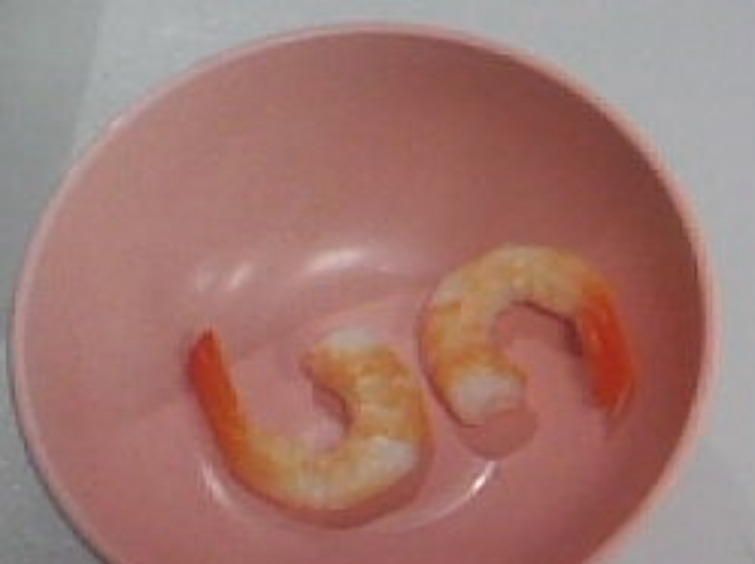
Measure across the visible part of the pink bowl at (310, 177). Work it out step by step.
Physical span ~ 13.1 cm
Edges: (13, 341), (714, 341)
Apparent span = 714 - 13 = 701 px
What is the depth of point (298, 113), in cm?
31.9
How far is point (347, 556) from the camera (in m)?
0.314
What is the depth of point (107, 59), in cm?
38.0
